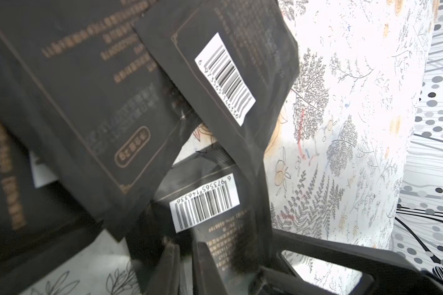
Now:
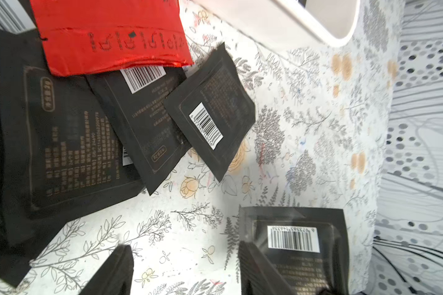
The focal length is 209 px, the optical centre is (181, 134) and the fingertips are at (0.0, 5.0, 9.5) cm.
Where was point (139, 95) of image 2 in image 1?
out of view
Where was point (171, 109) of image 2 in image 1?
[156, 43]
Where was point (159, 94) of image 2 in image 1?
[125, 4]
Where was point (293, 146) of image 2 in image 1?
[337, 110]
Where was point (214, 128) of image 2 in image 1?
[241, 85]
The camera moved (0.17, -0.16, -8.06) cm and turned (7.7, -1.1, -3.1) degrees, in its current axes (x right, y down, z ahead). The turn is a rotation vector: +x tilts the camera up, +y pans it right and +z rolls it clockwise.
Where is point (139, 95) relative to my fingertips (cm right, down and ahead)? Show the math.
Same point in image 1: out of view, so can't triangulate
Depth by eye ≈ 13.2 cm
Right of the camera ≈ -2.7 cm
Down from the camera ≈ -2.3 cm
Offset = (right, down, depth) − fingertips = (-2.7, -2.3, 13.2) − (0.0, 5.0, 9.5) = (-2.7, -7.3, 3.7) cm
If I closed now, would that point be between the fingertips? no
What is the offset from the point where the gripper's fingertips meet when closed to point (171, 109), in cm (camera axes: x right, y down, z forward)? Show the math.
Same point in image 1: (156, 43)
Lens distortion: small
With the camera's turn undone = (156, 43) rotated by (-7.7, 1.1, 3.1) degrees = (165, 74)
Shift in y = 74 − 109 = -35 px
Pixels from centre = 74 − 134 = -60 px
Depth = (focal length × move down − pixels from centre × move ahead) / shift = (209 × (-0.16) − (-60) × (-8.06)) / (-35) = (-33.44 − 483.6) / (-35) = -517.04 / (-35) = 14.8 cm
Right of the camera = (x − centre x) × depth / focal length = (171 − 181) × 14.8 / 209 = -0.7 cm
Down from the camera = (y − centre y) × depth / focal length = (109 − 134) × 14.8 / 209 = -1.8 cm
Offset = (right, down, depth) − fingertips = (-0.7, -1.8, 14.8) − (0.0, 5.0, 9.5) = (-0.7, -6.8, 5.3) cm
If I closed now, would that point be between the fingertips? no
